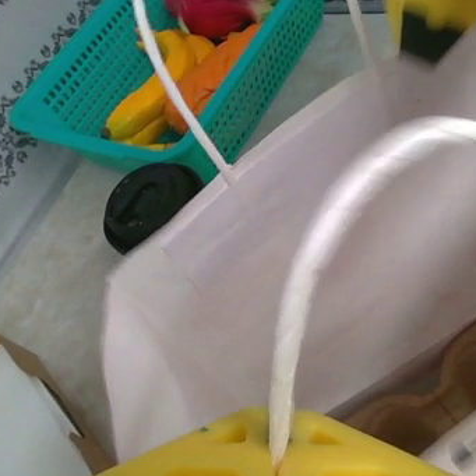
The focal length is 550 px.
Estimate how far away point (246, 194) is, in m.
0.227
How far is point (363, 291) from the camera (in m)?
0.310
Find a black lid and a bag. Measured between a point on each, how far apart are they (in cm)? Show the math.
Black lid: pixel (151, 194), depth ≈ 43.5 cm
Bag: pixel (473, 225), depth ≈ 30.9 cm
Difference across the image ≈ 21.1 cm
Depth difference = 43.5 - 30.9 = 12.6 cm
Total distance = sqrt(difference across the image^2 + depth difference^2) = sqrt(21.1^2 + 12.6^2) = 24.6 cm
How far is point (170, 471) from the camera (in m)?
0.071
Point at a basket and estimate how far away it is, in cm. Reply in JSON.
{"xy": [102, 66], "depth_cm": 67.5}
